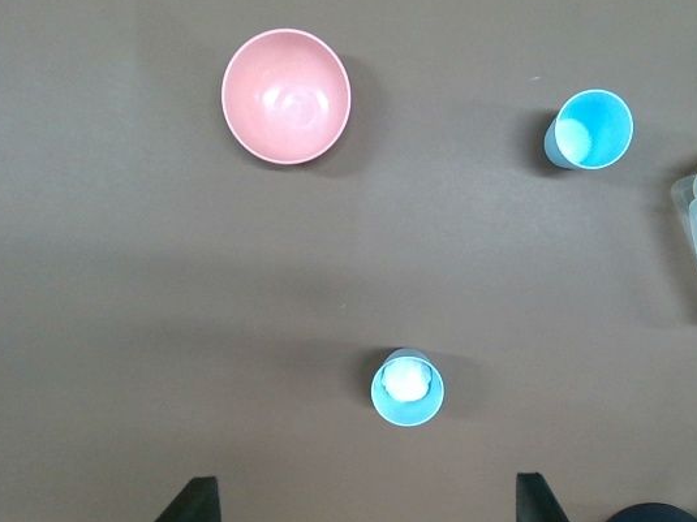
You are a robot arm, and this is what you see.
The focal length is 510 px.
With 12 o'clock as straight ahead, which is closer to the direction of the blue cup at x=589, y=133 for a viewer at the camera looking where it looks: 3 o'clock or 9 o'clock?
3 o'clock
Would it be wrong to say the blue cup at x=589, y=133 is in the right half of the picture?
no
